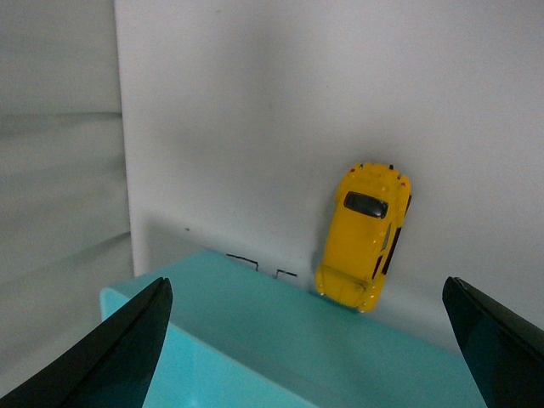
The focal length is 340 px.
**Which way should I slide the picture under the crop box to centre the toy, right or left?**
left

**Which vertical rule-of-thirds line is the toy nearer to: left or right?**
right

